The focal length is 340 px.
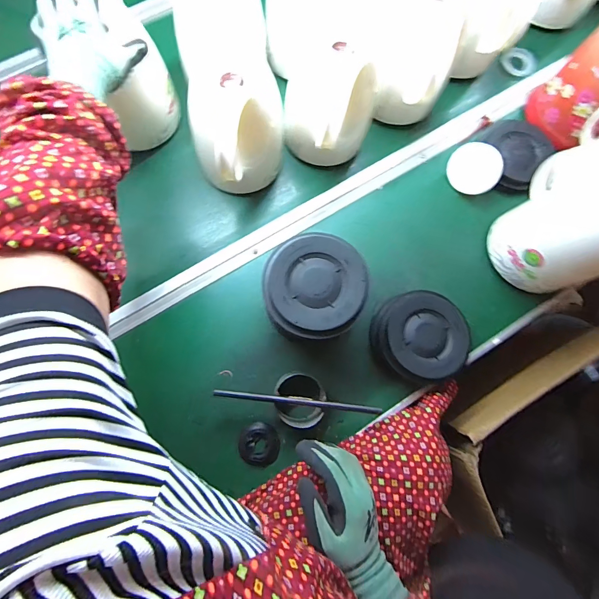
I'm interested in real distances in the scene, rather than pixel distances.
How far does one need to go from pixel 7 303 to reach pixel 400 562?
20.56 inches

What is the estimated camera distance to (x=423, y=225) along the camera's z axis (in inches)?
24.65

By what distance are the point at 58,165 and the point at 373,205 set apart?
502 mm

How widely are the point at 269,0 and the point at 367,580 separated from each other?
2.809ft

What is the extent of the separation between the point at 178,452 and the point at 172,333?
0.18 metres

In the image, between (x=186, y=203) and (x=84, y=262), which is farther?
(x=186, y=203)

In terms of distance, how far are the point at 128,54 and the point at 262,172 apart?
243 mm

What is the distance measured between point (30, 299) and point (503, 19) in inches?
30.58

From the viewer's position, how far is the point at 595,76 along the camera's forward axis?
573 millimetres

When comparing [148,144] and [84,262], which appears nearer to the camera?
[84,262]

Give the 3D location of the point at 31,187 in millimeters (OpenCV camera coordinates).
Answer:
(-206, -86, 243)

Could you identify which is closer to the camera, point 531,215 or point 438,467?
point 438,467

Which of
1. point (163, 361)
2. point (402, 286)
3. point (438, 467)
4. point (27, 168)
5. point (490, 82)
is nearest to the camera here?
point (27, 168)

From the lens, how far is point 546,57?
30.97 inches

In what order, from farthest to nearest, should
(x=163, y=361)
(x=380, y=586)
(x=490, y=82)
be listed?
1. (x=490, y=82)
2. (x=163, y=361)
3. (x=380, y=586)

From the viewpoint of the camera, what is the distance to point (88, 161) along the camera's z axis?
0.30m

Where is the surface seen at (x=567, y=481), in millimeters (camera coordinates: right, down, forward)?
(574, 391, 791)

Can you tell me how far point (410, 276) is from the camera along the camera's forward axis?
0.61 metres

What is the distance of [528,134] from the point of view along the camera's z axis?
0.67 meters

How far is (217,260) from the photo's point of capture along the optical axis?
23.16 inches

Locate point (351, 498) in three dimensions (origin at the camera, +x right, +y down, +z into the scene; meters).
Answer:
(0.056, 0.222, 0.398)

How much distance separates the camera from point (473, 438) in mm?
615

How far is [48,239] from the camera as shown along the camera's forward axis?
0.24 meters
